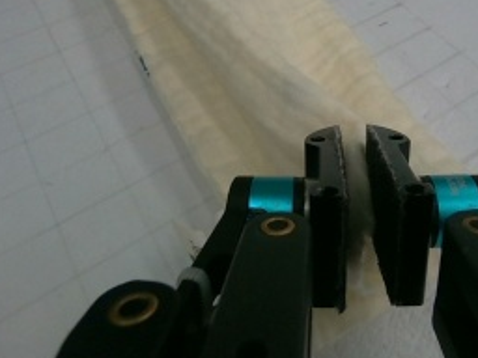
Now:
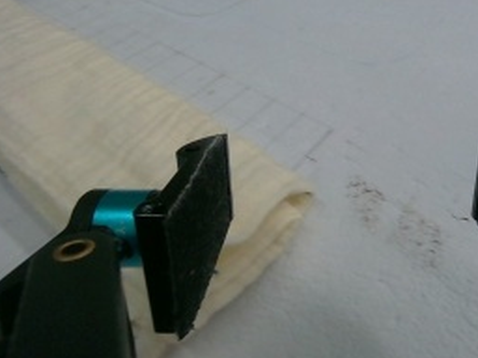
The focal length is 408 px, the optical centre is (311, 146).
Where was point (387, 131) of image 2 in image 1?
out of view
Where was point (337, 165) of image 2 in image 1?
out of view
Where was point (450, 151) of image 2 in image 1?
out of view
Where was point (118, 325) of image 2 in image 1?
on the gripper
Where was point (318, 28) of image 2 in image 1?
out of view
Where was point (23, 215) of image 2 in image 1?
[157, 126]
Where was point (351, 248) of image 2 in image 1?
out of view
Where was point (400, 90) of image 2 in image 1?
out of view
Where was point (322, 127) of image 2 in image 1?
out of view
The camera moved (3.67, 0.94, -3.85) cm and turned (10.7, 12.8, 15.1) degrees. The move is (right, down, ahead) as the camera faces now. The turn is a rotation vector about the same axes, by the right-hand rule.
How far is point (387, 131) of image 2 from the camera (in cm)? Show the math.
In image 1: out of view, so can't triangulate
Depth ~ 21.5 cm
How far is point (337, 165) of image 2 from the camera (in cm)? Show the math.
In image 1: out of view, so can't triangulate
Depth ~ 19.8 cm
